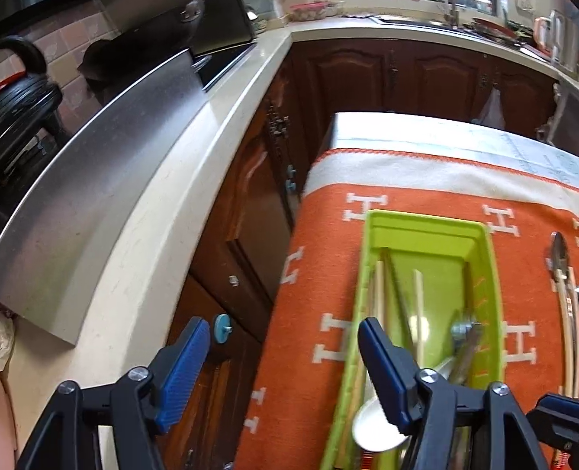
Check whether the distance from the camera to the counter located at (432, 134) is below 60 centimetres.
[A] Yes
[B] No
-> A
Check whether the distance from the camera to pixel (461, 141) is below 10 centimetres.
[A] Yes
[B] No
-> B
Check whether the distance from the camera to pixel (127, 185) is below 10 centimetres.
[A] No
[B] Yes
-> A
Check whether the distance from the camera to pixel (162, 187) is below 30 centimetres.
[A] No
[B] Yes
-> B
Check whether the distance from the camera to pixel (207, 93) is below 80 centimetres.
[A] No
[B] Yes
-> B
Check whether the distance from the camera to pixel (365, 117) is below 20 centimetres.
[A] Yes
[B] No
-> B
